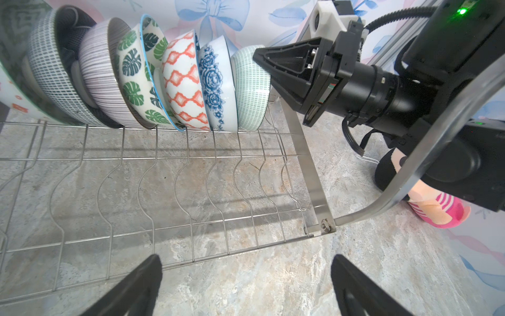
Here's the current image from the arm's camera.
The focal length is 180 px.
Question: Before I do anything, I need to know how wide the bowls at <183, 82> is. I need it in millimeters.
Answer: roughly 42 mm

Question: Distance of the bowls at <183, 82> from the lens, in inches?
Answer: 7.5 in, roughly.

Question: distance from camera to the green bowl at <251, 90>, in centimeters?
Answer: It's roughly 21.6 cm from the lens.

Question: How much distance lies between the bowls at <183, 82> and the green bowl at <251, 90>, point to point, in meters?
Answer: Roughly 0.078 m in a straight line.

